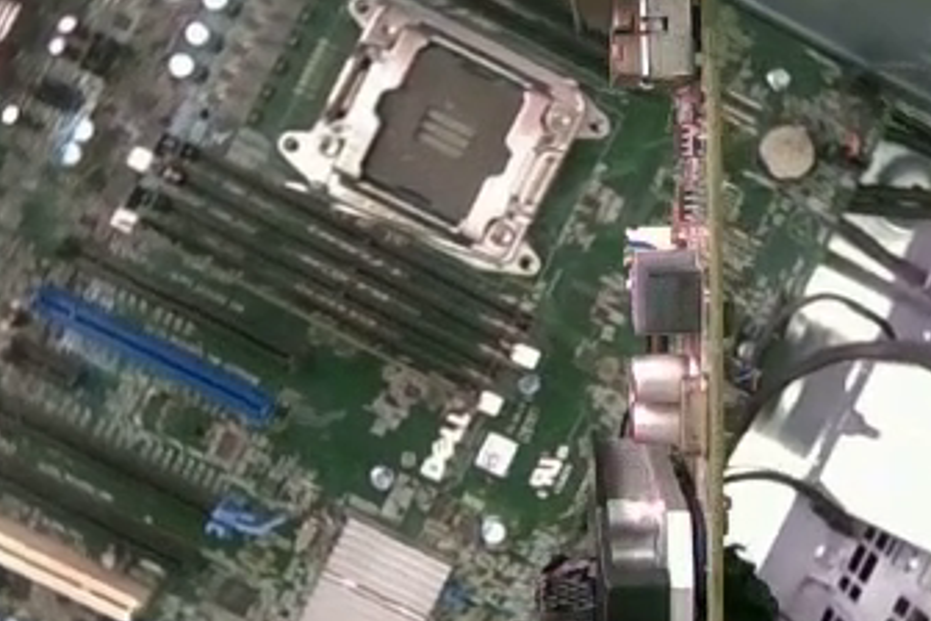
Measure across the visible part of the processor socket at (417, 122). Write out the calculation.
Physical span ≈ 8.4 cm
Endpoints: (338, 83), (549, 187)
Span in pixels = √((549 − 338)² + (187 − 83)²) = 235 px
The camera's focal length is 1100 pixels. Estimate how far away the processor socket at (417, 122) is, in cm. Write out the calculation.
Distance from the camera = focal length × physical span ÷ span in pixels = 1100 × 8.4 ÷ 235 = 39.3 cm
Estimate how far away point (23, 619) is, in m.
0.381
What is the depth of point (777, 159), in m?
0.398
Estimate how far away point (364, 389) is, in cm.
39.2
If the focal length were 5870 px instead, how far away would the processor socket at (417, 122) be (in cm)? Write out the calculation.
Distance from the camera = focal length × physical span ÷ span in pixels = 5870 × 8.4 ÷ 235 = 209.8 cm
